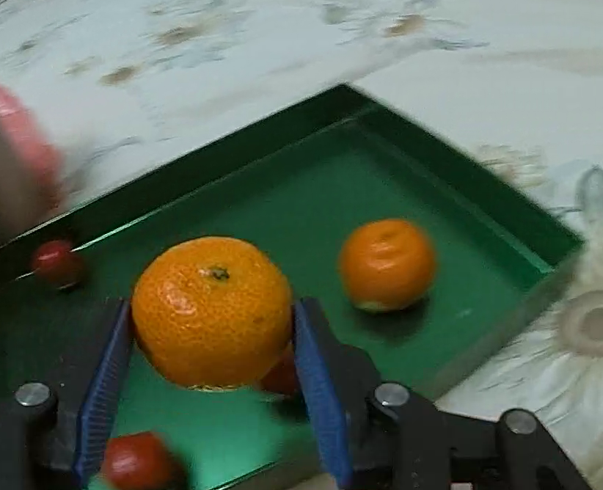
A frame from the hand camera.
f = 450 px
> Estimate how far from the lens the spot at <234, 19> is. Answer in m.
The spot at <234, 19> sits about 0.510 m away.
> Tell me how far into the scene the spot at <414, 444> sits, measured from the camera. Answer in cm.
Approximately 7.2 cm.
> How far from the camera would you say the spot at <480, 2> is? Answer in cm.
The camera is 40.3 cm from the spot at <480, 2>.
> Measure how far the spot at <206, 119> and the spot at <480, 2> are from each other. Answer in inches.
approx 12.4 in
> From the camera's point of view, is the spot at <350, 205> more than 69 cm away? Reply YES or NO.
NO
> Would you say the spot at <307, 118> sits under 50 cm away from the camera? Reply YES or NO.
YES
